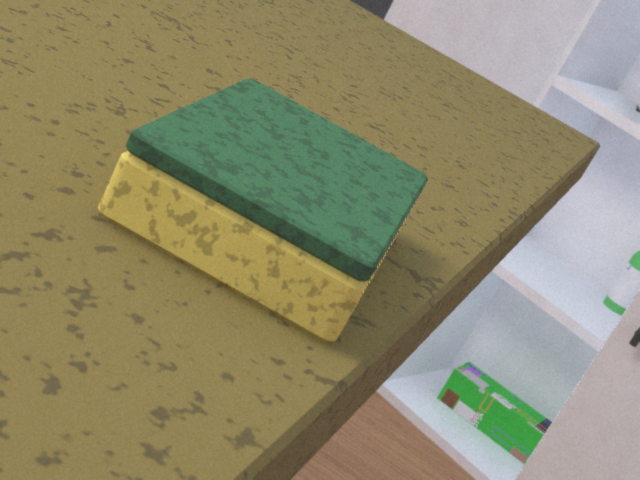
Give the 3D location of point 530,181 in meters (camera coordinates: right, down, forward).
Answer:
(0.108, -0.030, 0.570)

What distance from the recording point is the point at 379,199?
327 millimetres

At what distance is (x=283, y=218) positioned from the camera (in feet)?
0.913

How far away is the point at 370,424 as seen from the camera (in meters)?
1.832

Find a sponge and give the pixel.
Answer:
(265, 202)

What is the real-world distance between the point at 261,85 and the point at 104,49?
0.261 feet

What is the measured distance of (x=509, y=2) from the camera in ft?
5.422

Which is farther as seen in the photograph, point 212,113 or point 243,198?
point 212,113

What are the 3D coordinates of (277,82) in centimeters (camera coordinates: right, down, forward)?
(-1.9, -7.2, 50.6)

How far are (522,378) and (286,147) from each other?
5.860 feet

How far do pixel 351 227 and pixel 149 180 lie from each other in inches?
2.13

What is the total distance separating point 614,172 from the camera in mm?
1944

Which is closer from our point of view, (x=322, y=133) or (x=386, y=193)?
(x=386, y=193)

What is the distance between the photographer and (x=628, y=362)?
1565mm

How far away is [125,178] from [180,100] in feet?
0.439

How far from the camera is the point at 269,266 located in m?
0.282

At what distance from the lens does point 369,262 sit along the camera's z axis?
0.910 feet
